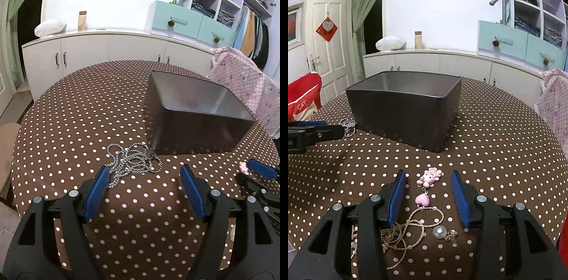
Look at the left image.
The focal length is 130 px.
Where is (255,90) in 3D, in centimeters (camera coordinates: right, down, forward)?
(67.5, -27.9, 52.2)

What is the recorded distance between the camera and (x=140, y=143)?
0.163 meters

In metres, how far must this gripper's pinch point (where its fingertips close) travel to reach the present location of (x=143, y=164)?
0.012

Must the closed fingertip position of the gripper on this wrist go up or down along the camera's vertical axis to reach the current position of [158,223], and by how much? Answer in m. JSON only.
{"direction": "down", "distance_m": 0.050}

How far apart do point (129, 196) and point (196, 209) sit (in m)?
0.067

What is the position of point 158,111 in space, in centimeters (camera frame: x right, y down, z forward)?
(1.7, -2.7, 12.2)

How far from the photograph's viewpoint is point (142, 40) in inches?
27.33

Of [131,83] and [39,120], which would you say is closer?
[39,120]

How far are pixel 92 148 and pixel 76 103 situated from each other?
10.1 centimetres

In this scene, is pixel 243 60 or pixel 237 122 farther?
pixel 243 60

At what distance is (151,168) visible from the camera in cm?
14.4

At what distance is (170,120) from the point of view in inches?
4.56

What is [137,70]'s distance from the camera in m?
0.322

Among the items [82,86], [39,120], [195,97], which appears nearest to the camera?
[39,120]

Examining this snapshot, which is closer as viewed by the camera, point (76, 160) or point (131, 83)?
point (76, 160)

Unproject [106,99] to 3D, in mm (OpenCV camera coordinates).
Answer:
(-58, -69, 215)

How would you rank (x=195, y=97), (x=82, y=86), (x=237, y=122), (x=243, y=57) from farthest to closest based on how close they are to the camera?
(x=243, y=57)
(x=82, y=86)
(x=195, y=97)
(x=237, y=122)

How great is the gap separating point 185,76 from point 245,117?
11.0 centimetres

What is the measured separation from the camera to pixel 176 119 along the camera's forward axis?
11.6 cm

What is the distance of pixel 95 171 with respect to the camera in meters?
0.132

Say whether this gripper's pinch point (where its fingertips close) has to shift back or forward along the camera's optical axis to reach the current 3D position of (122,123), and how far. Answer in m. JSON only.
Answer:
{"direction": "forward", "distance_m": 0.051}

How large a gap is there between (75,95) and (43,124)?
0.275ft

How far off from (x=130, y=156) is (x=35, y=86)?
1.221m

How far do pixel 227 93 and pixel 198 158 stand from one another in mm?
129

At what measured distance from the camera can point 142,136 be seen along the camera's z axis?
0.172 meters

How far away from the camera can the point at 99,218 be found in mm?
102

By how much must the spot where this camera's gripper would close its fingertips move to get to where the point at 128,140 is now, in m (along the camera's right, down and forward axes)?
(-0.019, -0.027, 0.033)
